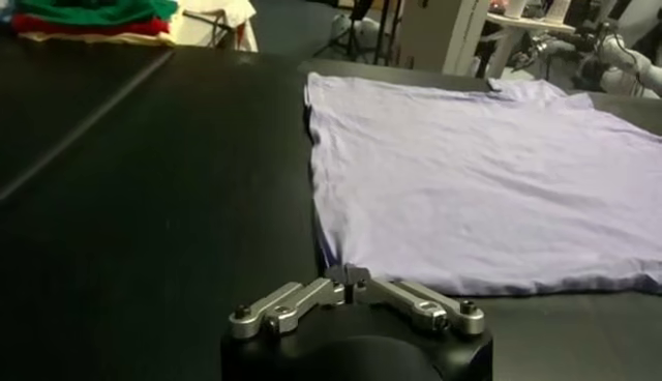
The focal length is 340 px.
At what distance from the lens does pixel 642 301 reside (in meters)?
0.304

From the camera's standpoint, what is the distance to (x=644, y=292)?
315 mm
